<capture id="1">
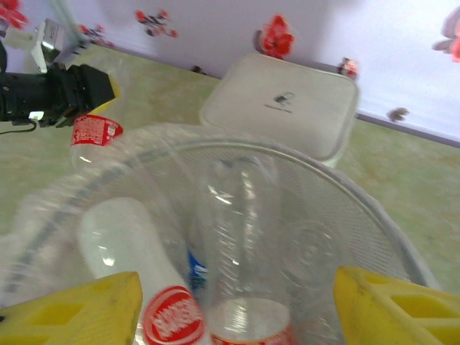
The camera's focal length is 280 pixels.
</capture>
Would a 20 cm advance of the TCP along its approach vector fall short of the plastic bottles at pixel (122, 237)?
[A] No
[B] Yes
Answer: [A]
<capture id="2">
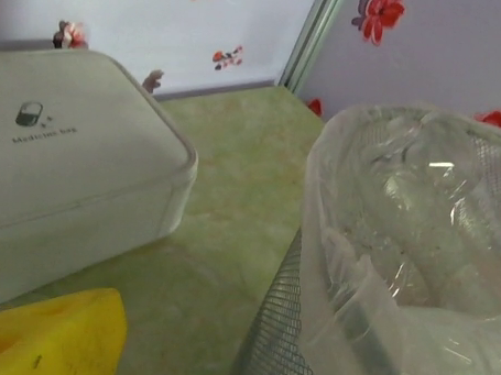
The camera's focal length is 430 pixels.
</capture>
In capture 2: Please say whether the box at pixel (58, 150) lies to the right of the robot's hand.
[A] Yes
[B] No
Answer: [B]
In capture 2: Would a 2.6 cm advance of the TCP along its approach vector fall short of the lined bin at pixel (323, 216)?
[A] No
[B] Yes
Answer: [B]
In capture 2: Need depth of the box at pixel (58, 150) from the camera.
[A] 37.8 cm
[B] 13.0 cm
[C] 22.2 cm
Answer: [A]
